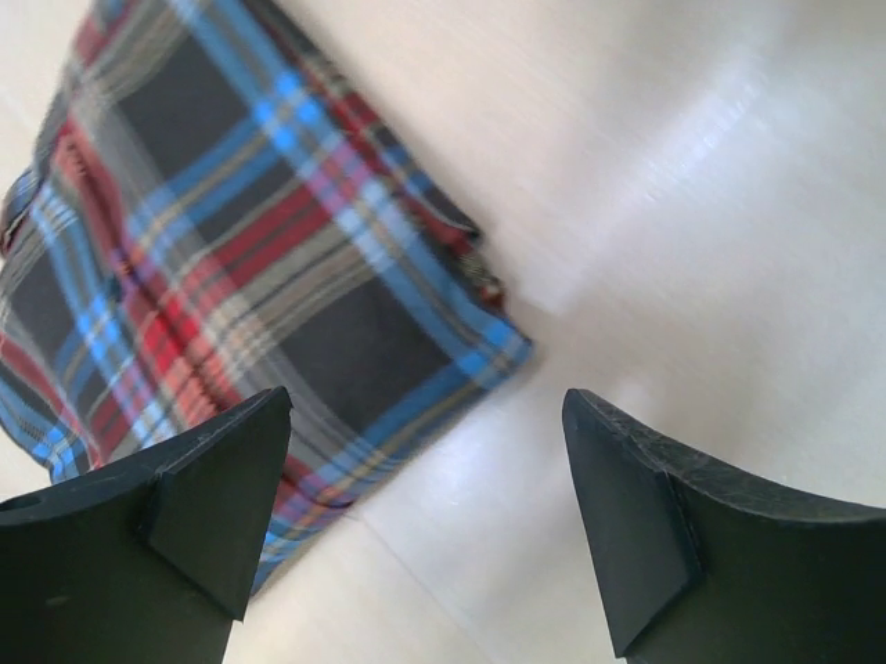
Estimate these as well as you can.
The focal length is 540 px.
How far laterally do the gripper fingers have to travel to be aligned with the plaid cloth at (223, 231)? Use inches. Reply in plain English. In the left-right direction, the plaid cloth at (223, 231) is displaced from the claw by 3.0 inches to the left.
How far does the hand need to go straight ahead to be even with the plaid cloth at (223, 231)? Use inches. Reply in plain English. Along the gripper's pointing direction, the plaid cloth at (223, 231) lies ahead of the fingertips by 2.9 inches.
